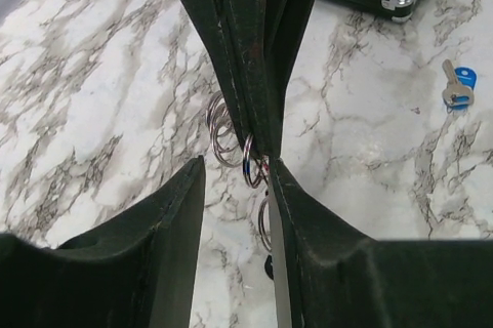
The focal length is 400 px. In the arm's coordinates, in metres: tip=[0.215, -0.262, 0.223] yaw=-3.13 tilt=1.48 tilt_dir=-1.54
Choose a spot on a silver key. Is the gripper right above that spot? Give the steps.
Silver key: at (456, 94)
Going straight down, the gripper lands at: (308, 287)
Error right in the image ≈ 0.151 m
Error up in the image ≈ 0.156 m
Image right, in the arm's axes = (cos(yaw), sin(yaw)) = (cos(-3.13), sin(-3.13)) = (-1.000, -0.012)
Image up, in the arm's axes = (-sin(yaw), cos(yaw)) = (0.012, -1.000)
Move = error right * image right + error up * image up = 0.151 * (-1.000, -0.012) + 0.156 * (0.012, -1.000) = (-0.149, -0.158) m
Goal = tip + move = (0.215, -0.262) + (-0.149, -0.158) = (0.066, -0.420) m
Length of the move = sqrt((-0.149)^2 + (-0.158)^2) = 0.217 m
Lined up (within 0.02 m)? 0.217 >= 0.02, so no
